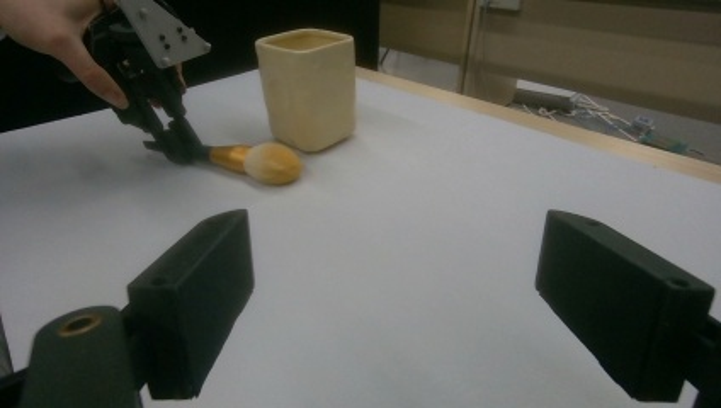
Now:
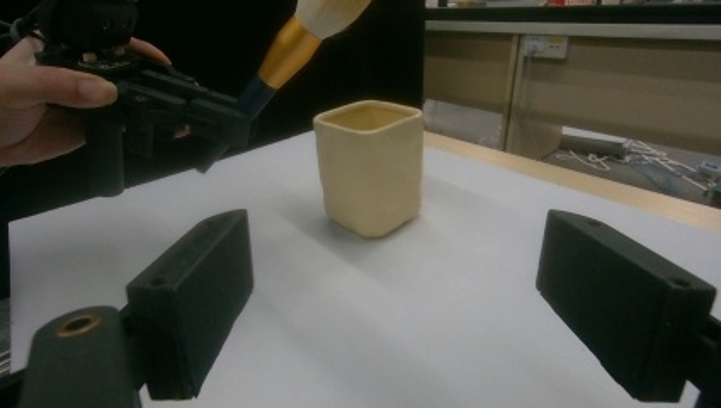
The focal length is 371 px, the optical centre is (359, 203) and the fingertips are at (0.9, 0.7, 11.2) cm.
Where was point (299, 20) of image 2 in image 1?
out of view
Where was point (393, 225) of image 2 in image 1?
[329, 142]
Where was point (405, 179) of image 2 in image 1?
[339, 99]
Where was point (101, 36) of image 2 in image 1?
out of view
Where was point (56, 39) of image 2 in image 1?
out of view
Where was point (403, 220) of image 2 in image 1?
[339, 138]
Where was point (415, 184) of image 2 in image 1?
[349, 105]
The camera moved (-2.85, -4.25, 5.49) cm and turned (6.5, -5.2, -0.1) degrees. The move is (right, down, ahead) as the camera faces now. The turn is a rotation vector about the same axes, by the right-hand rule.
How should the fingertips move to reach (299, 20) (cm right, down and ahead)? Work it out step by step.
In image 1: out of view, so can't triangulate
Depth ≈ 21.7 cm
Right of the camera = (x − centre x) × depth / focal length = (299 − 359) × 21.7 / 371 = -3.5 cm
Down from the camera = (y − centre y) × depth / focal length = (20 − 203) × 21.7 / 371 = -10.7 cm
Offset = (right, down, depth) − fingertips = (-3.5, -10.7, 21.7) − (0.9, 0.7, 11.2) = (-4.4, -11.4, 10.5) cm
Between the fingers? no
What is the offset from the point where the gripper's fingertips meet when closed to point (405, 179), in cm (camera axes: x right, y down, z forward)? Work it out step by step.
In image 1: (339, 99)
Lens distortion: small
Corrected for the turn = (339, 99) rotated by (-6.5, 5.2, 0.1) degrees = (373, 143)
Shift in y = 143 − 179 = -36 px
Pixels from centre = 143 − 203 = -60 px
Depth = (focal length × move down − pixels from centre × move ahead) / shift = (371 × (-4.25) − (-60) × 5.49) / (-36) = (-1576.75 − (-329.4)) / (-36) = -1247.35 / (-36) = 34.6 cm
Right of the camera = (x − centre x) × depth / focal length = (405 − 359) × 34.6 / 371 = 4.3 cm
Down from the camera = (y − centre y) × depth / focal length = (179 − 203) × 34.6 / 371 = -2.2 cm
Offset = (right, down, depth) − fingertips = (4.3, -2.2, 34.6) − (0.9, 0.7, 11.2) = (3.4, -2.9, 23.4) cm
Between the fingers? no
